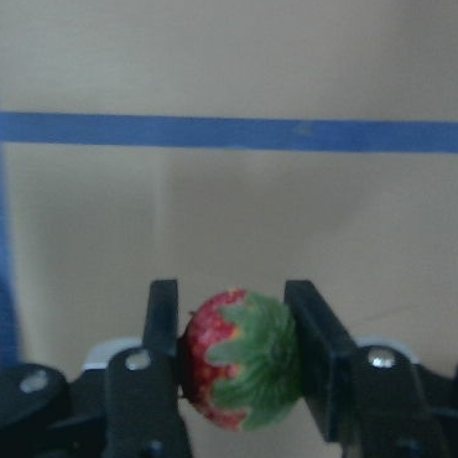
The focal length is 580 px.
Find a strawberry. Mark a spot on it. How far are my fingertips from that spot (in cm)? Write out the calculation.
Where the fingertips would meet: pixel (236, 322), depth ≈ 15.9 cm
Strawberry: pixel (241, 358), depth ≈ 12.7 cm
Ahead = object depth - fingertip depth = 12.7 - 15.9 = -3.2 cm
Right of the fingertips ≈ -0.1 cm
Down from the fingertips ≈ 0.0 cm
Total distance = sqrt(ahead^2 + right^2 + down^2) = sqrt((-3.2)^2 + (-0.1)^2 + 0.0^2) = 3.2 cm
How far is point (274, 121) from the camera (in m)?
0.18
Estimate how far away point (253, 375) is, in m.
0.13
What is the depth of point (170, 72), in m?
0.17
